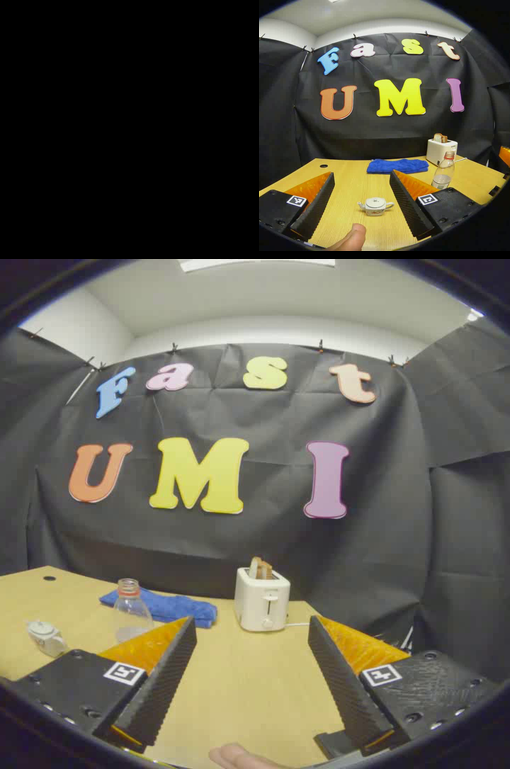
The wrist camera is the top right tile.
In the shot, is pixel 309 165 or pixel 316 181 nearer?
pixel 316 181

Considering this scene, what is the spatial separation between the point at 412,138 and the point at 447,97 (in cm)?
45.5

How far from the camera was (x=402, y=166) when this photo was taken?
57.2 centimetres

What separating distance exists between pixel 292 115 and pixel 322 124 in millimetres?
308

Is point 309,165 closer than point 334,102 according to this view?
Yes

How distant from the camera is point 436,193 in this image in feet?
0.236

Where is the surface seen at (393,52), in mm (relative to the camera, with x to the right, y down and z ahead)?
(123, -742, 788)

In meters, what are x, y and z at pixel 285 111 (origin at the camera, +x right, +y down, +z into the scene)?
(-0.766, -0.131, 0.604)

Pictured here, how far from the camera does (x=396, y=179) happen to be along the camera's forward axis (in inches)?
4.76

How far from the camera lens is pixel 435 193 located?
0.072m

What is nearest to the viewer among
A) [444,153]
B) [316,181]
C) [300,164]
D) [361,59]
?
[316,181]

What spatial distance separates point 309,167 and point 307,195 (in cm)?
63.5

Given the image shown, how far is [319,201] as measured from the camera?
6.4 centimetres

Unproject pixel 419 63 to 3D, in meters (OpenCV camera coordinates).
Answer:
(0.322, -0.582, 0.767)

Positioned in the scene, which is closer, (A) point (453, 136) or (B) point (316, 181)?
(B) point (316, 181)

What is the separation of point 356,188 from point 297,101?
0.900 m

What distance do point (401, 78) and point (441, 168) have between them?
72.4 centimetres

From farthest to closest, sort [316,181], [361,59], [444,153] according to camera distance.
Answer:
[361,59], [444,153], [316,181]

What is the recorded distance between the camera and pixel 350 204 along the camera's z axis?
0.897ft

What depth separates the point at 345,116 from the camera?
0.751m

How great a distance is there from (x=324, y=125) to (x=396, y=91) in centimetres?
60.2

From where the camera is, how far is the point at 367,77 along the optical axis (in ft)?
2.554

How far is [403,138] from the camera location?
2.436 feet
